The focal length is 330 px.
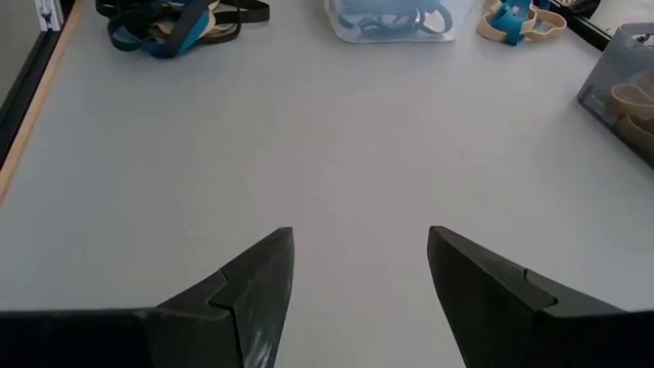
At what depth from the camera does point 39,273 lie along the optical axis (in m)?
0.213

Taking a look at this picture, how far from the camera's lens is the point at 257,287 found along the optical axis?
0.069m

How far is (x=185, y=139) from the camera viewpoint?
0.301 meters

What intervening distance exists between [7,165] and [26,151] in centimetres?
1.7

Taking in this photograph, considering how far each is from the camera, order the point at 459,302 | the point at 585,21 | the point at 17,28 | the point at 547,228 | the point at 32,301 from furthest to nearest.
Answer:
the point at 585,21, the point at 17,28, the point at 547,228, the point at 32,301, the point at 459,302

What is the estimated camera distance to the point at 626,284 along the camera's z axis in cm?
24.7

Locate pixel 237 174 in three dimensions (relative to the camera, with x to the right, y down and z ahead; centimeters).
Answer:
(-8.1, -1.0, 28.1)

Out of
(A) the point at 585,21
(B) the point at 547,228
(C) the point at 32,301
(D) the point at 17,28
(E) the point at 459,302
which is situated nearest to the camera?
(E) the point at 459,302

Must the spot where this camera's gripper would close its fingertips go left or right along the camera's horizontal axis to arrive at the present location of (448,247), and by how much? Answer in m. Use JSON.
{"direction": "right", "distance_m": 0.021}

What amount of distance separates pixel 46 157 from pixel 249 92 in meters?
0.186

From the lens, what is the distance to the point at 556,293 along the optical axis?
65 millimetres

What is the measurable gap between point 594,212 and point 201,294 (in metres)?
0.340

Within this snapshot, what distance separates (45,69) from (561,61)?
0.636 meters

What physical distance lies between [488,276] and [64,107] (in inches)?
15.32

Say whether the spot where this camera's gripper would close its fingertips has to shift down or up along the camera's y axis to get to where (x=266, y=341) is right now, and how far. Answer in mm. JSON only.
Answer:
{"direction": "down", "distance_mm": 18}

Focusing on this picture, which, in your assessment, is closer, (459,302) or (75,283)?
(459,302)

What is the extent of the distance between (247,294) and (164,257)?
19.4 cm

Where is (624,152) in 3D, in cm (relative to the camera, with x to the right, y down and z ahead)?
(30.4, -3.4, 34.6)

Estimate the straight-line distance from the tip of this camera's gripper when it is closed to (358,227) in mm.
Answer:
149

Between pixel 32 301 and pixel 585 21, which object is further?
pixel 585 21

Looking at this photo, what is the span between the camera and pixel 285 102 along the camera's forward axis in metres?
0.348

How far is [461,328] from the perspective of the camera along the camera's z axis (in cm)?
8.6

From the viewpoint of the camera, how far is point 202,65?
1.240 ft

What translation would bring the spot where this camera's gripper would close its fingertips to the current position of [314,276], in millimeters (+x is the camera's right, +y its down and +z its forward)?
(-24, 44, 120)

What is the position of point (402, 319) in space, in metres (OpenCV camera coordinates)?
(0.044, 0.087, 0.216)

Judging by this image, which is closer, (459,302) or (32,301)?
(459,302)

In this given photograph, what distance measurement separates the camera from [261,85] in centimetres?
36.3
